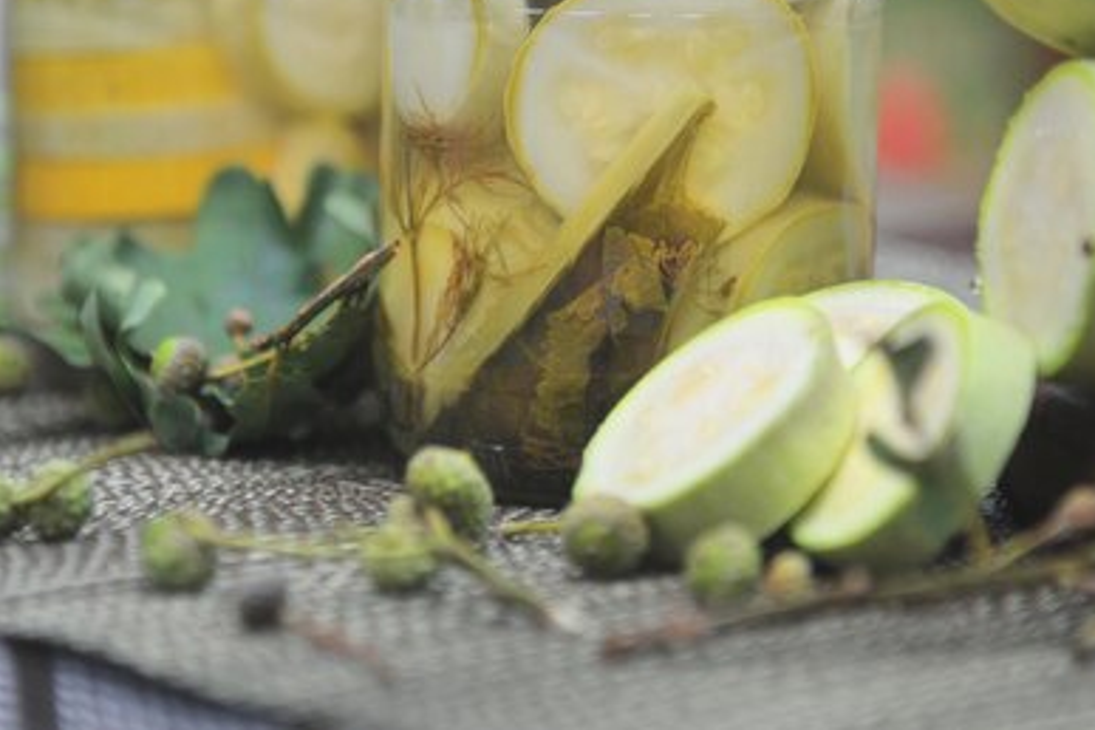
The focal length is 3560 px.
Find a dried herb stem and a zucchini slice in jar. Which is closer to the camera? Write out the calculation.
Dried herb stem: at (887, 595), depth ≈ 60.0 cm
Zucchini slice in jar: at (657, 63), depth ≈ 67.1 cm
Depths: 60.0 < 67.1
Answer: dried herb stem
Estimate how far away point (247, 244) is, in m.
0.779
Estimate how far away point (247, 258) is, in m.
0.777
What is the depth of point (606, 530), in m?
0.618
